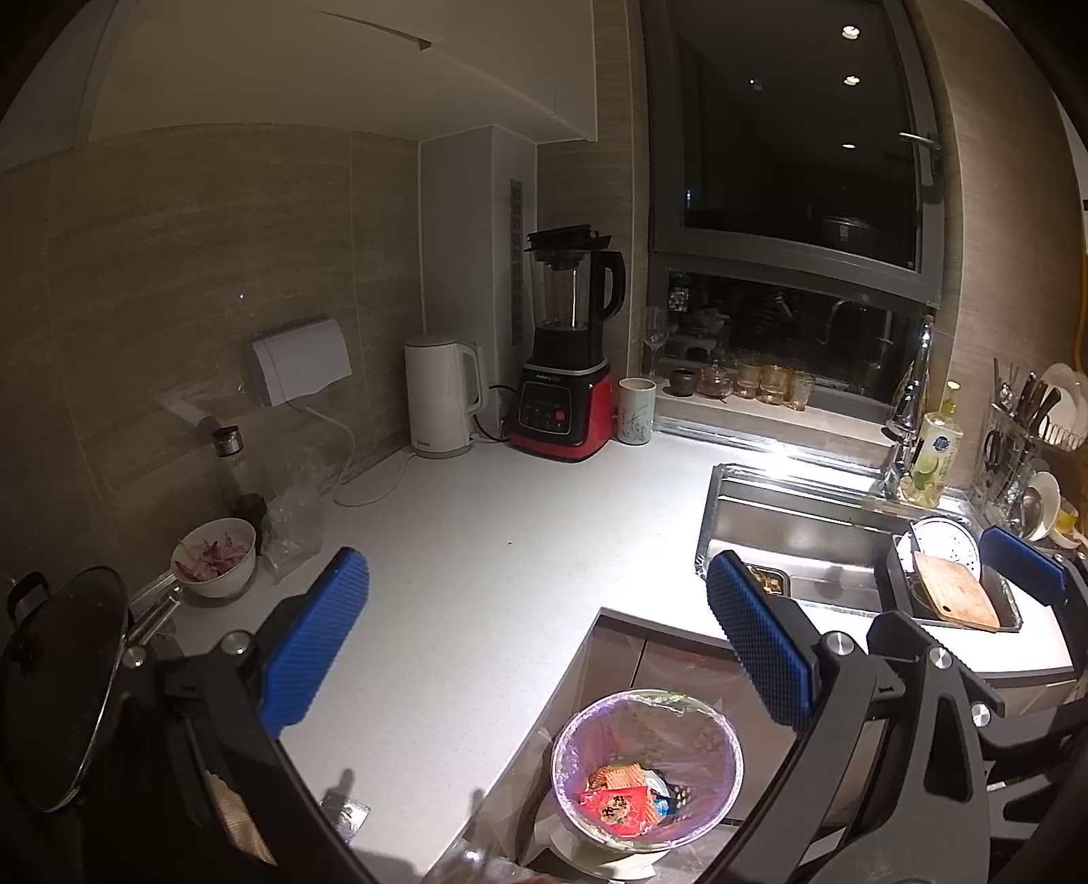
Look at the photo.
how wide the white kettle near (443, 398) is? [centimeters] 18
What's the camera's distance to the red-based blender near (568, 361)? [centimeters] 85
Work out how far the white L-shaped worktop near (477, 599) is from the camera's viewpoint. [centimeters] 54
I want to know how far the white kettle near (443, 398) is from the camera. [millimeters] 865
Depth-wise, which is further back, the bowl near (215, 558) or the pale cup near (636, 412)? pale cup
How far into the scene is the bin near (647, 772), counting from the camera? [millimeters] 568
